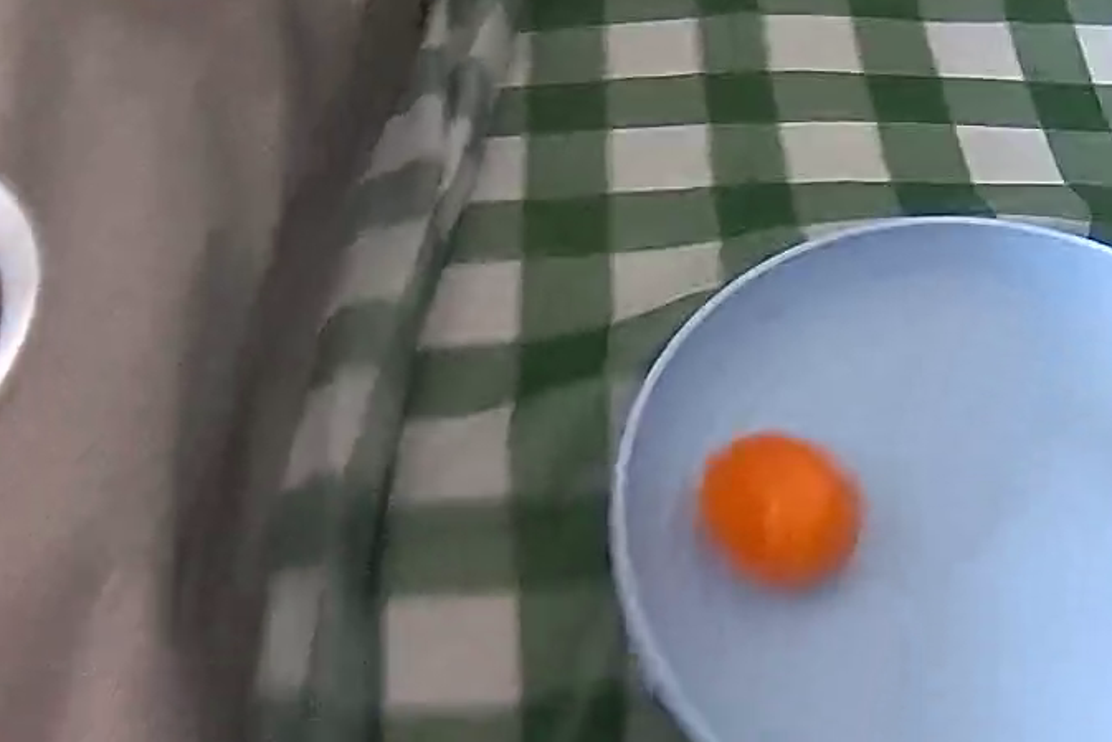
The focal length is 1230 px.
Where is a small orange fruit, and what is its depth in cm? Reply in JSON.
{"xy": [780, 514], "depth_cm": 28.6}
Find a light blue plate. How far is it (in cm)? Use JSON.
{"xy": [955, 716], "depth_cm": 28.6}
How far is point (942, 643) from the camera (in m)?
0.296
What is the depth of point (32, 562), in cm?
18.4
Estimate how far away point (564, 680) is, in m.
0.291
